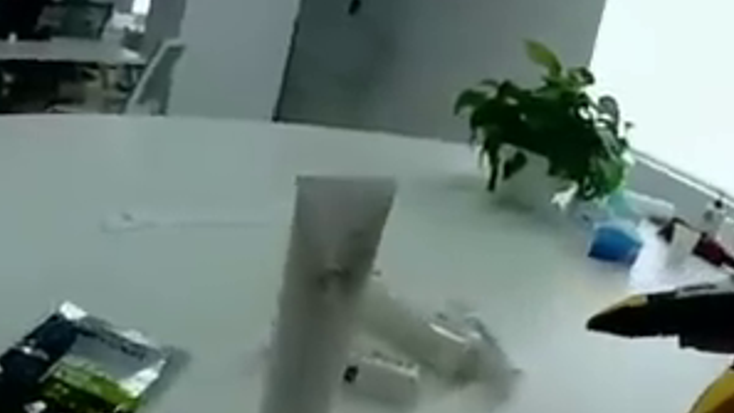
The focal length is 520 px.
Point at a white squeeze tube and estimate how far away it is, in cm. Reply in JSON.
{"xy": [339, 216], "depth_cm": 23.2}
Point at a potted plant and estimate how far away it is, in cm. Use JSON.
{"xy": [547, 139], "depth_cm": 98.2}
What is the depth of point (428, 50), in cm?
304.2
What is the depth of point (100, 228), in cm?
54.8
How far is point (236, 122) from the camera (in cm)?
120.6
